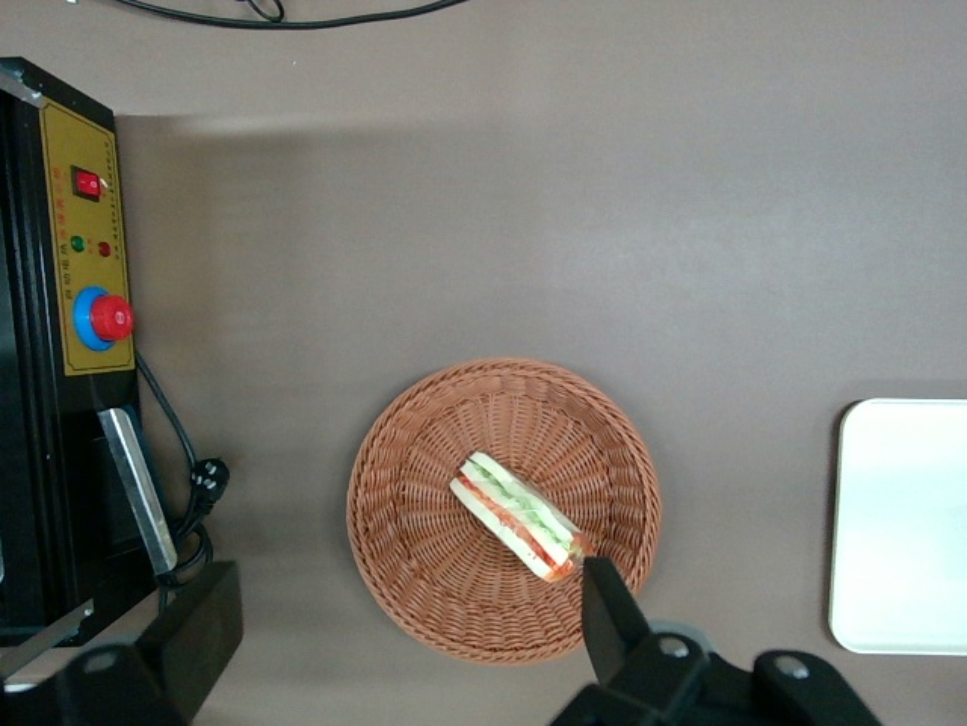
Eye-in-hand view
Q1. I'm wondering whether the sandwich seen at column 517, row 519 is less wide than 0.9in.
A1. No

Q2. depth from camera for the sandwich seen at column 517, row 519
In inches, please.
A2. ~19.9in

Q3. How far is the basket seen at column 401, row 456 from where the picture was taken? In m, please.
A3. ~0.581m

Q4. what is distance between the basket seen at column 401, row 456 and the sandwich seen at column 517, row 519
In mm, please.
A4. ~142mm

